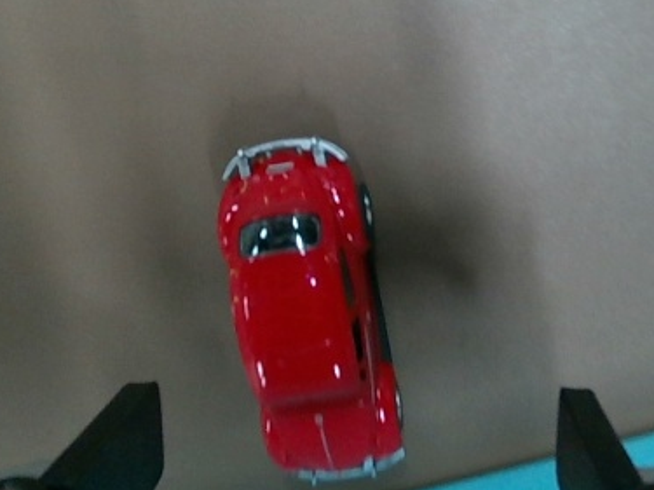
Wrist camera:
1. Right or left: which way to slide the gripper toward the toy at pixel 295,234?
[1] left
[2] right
1
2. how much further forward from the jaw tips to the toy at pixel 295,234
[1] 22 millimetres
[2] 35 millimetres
2
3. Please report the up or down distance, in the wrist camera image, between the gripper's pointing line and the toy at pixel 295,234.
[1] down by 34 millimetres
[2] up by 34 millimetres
2
